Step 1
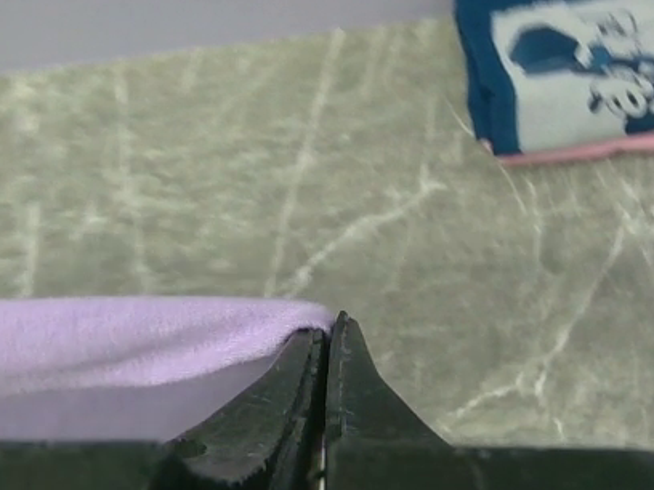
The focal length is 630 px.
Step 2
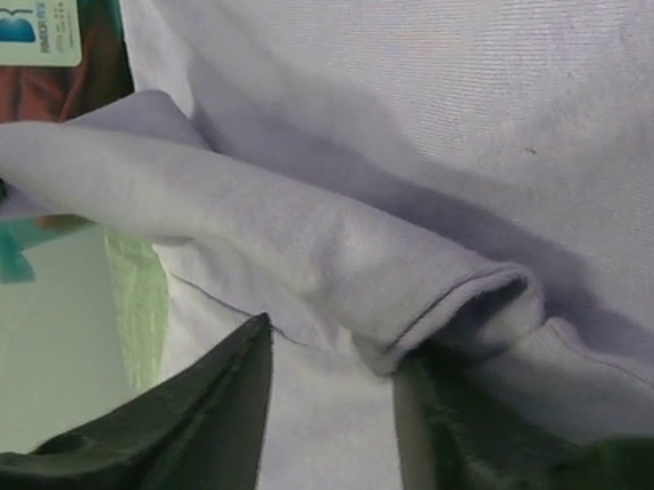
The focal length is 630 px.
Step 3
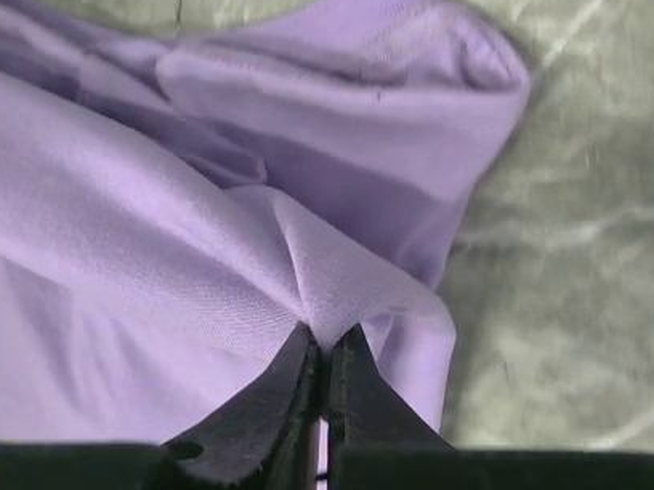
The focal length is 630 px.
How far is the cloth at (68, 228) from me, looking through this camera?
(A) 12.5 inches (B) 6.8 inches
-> (B) 6.8 inches
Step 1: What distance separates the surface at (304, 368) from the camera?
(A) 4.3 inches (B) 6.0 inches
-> (A) 4.3 inches
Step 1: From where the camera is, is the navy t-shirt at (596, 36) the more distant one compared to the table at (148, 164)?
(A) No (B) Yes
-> (A) No
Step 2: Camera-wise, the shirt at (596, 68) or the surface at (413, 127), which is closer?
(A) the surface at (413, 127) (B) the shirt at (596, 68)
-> (B) the shirt at (596, 68)
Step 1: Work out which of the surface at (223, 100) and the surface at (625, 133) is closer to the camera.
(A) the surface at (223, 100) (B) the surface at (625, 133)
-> (B) the surface at (625, 133)
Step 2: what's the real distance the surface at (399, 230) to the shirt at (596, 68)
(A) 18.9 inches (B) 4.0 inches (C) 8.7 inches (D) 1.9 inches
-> (D) 1.9 inches
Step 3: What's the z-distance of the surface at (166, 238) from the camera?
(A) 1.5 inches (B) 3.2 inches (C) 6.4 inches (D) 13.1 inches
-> (C) 6.4 inches
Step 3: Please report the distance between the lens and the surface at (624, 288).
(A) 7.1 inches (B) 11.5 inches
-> (A) 7.1 inches
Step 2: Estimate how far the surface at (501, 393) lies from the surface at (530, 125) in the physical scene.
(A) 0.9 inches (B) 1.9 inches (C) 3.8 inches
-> (B) 1.9 inches
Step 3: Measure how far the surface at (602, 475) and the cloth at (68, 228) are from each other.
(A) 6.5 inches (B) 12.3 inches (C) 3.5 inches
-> (A) 6.5 inches
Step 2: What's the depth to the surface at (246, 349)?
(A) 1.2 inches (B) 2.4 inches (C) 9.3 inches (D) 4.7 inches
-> (D) 4.7 inches
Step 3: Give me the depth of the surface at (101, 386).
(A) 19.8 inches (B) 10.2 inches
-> (B) 10.2 inches
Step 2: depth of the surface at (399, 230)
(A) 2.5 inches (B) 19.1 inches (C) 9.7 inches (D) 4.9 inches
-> (D) 4.9 inches
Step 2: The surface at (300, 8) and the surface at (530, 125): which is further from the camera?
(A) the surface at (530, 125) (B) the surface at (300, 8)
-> (B) the surface at (300, 8)
